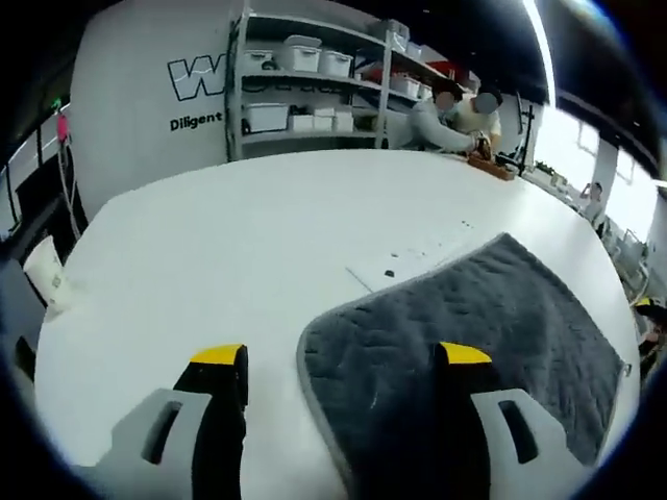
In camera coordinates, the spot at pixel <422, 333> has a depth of 14.4 centimetres.
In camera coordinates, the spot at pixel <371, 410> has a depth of 10.1 centimetres.
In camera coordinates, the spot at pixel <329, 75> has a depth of 147.1 centimetres.
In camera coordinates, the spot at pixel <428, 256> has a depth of 25.5 centimetres.
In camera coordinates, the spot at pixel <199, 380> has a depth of 6.7 centimetres.
